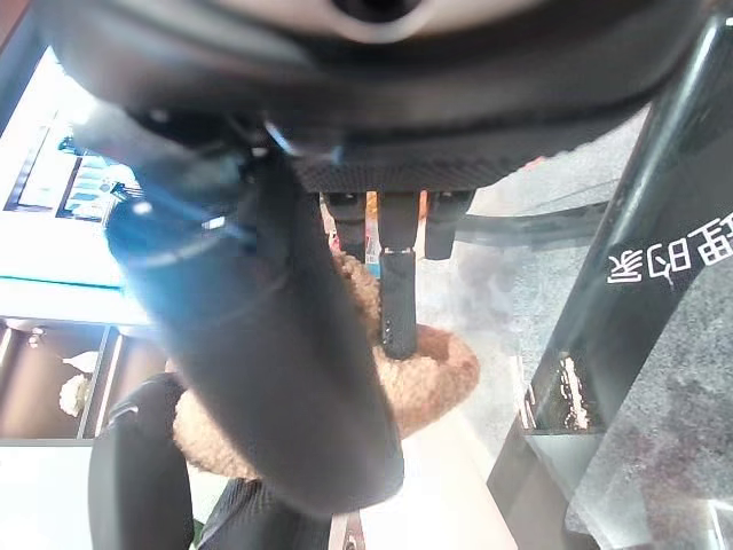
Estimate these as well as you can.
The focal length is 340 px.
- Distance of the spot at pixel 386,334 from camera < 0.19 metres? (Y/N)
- Y
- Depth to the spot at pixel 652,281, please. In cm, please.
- around 24.6 centimetres
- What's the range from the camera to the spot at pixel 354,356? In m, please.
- around 0.078 metres
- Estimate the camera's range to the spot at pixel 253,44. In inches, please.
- around 1.6 inches
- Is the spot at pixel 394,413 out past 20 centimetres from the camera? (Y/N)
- N
